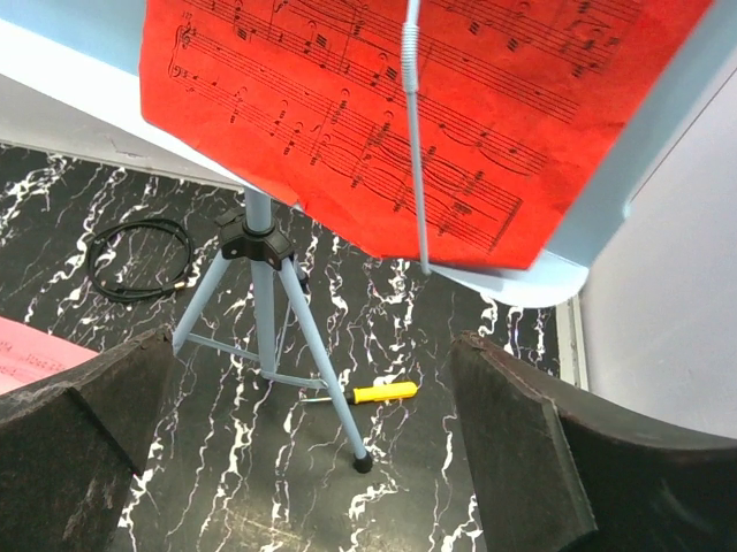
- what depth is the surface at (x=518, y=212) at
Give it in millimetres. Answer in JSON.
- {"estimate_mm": 194}
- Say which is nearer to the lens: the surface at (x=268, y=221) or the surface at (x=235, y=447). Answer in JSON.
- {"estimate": "surface at (x=268, y=221)"}
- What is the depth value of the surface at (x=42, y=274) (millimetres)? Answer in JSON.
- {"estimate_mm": 672}
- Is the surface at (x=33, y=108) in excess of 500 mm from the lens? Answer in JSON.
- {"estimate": true}
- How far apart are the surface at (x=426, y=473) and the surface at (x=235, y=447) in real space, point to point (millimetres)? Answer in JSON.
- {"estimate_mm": 229}
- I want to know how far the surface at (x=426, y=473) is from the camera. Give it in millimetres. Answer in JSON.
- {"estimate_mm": 595}
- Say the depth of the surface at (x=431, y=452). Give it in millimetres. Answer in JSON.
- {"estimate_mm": 610}
